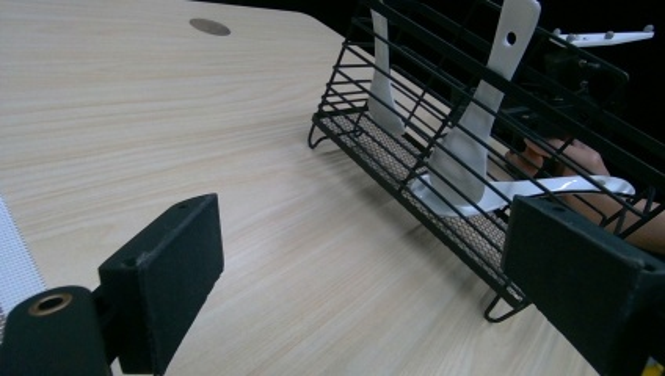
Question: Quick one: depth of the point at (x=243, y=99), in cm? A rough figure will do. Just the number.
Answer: 32

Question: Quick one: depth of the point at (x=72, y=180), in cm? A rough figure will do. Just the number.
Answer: 19

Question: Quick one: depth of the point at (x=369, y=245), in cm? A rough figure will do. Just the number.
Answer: 24

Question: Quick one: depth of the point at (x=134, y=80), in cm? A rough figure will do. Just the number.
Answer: 29

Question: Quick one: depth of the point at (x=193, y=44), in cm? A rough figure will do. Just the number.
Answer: 38

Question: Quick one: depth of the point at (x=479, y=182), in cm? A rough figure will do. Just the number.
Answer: 21

